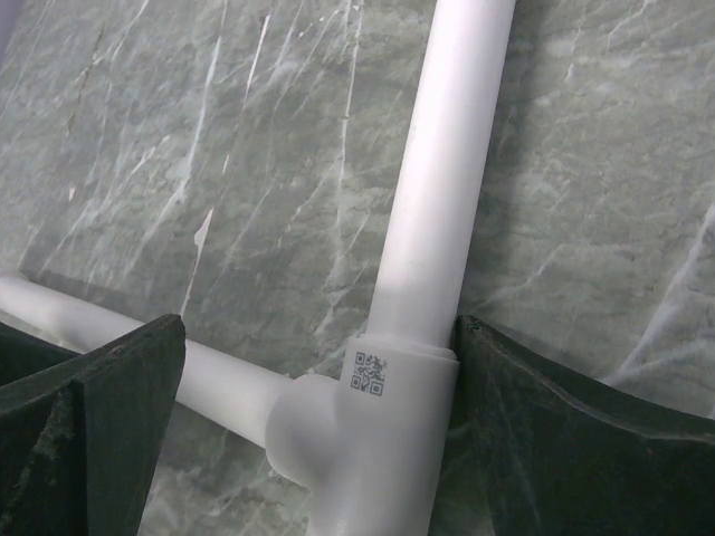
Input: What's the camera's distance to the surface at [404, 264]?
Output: The depth is 6 inches.
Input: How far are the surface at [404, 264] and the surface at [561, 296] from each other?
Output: 2 inches or so.
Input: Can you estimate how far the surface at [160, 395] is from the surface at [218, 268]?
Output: It comes to 4 inches.
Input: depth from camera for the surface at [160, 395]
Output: That's 5 inches.
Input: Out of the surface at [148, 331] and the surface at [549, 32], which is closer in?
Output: Should be the surface at [148, 331].
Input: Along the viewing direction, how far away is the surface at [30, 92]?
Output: Its depth is about 19 inches.
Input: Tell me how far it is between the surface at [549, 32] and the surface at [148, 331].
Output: 6 inches or so.
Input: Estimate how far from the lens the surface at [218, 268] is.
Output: I'd estimate 9 inches.
